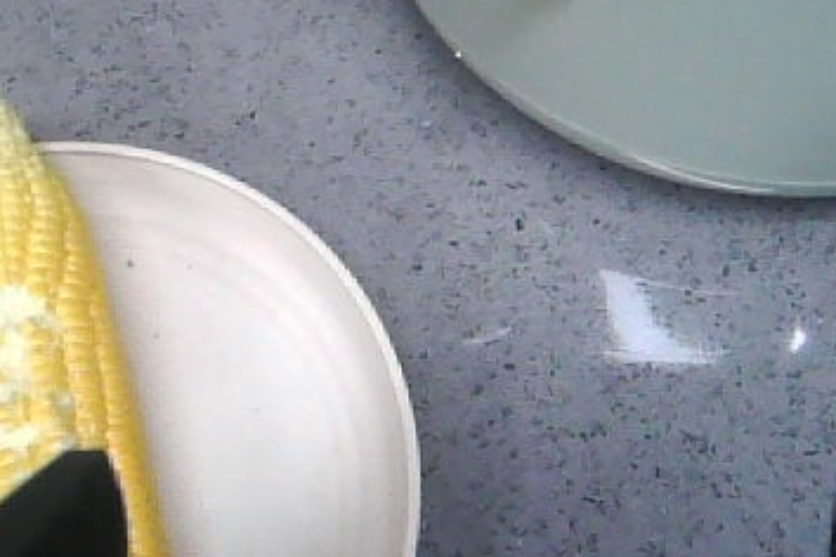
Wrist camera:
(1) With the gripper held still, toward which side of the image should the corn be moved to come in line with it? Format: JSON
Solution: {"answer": "right"}
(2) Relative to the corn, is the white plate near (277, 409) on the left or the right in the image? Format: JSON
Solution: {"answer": "right"}
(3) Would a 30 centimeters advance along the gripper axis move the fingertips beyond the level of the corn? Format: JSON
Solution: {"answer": true}
